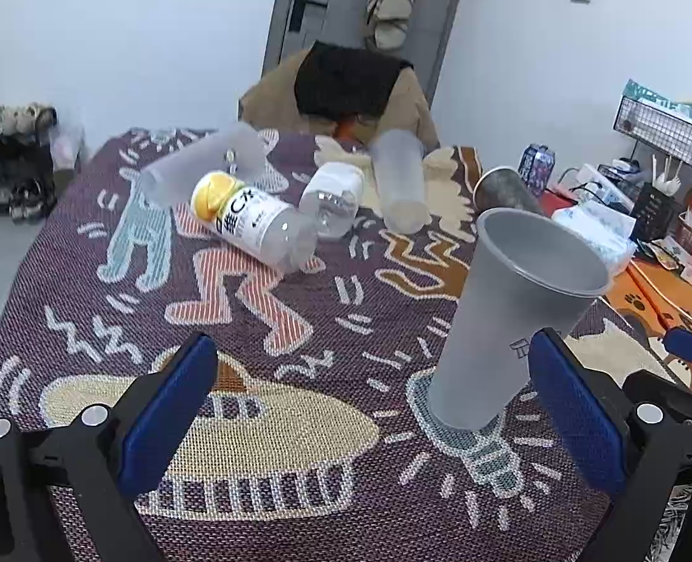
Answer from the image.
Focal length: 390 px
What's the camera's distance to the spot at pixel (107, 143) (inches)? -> 18.9 in or so.
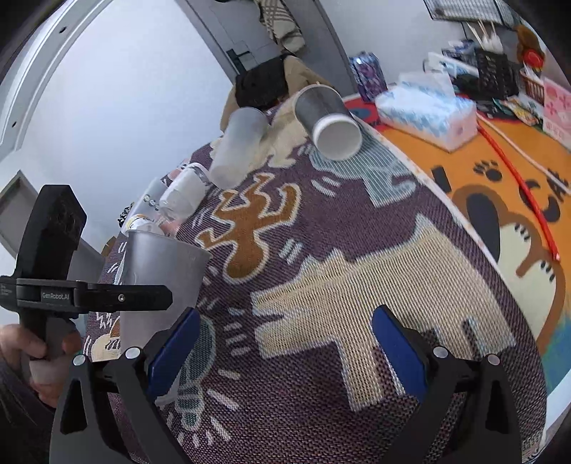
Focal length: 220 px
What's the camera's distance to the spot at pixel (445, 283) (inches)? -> 4.9 in or so.
